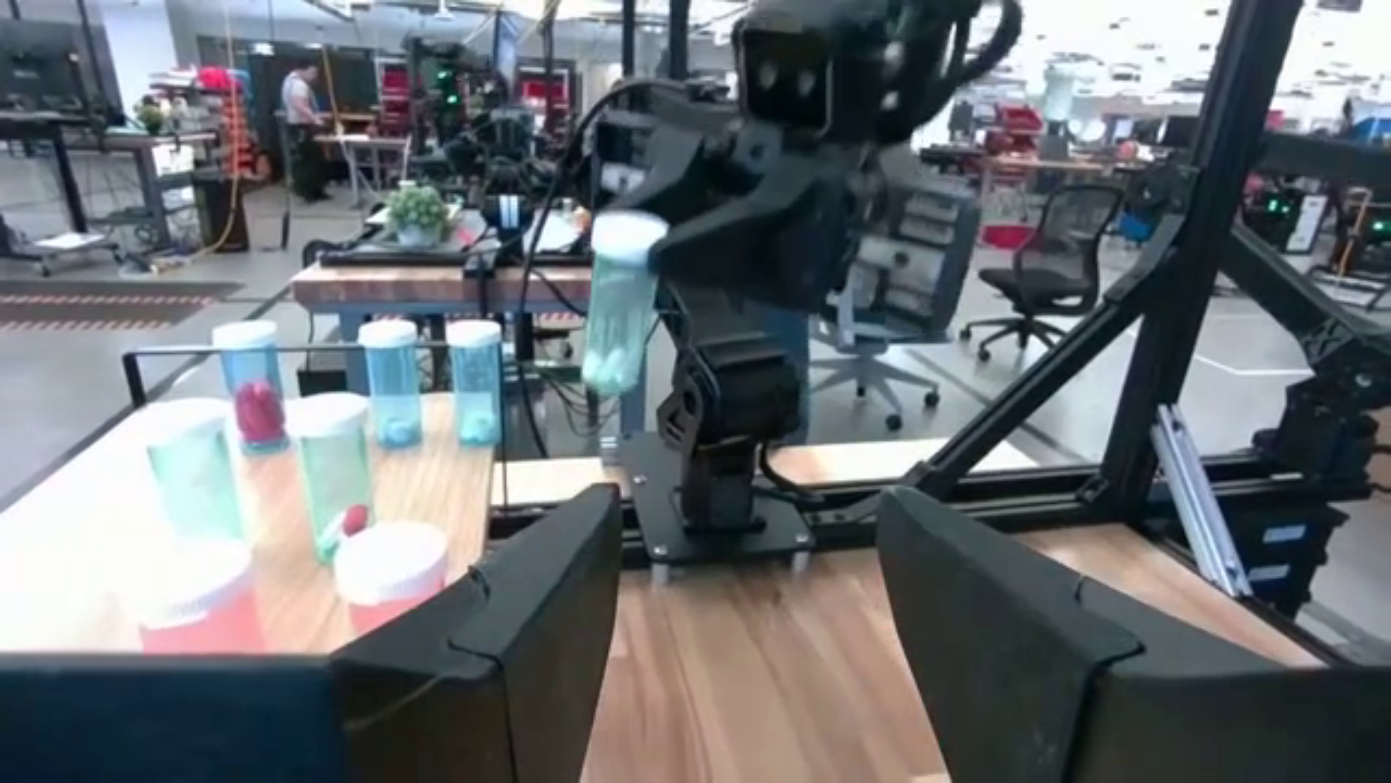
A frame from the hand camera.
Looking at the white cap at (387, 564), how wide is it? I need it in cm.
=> about 2.5 cm
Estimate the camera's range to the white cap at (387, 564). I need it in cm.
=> about 16.8 cm
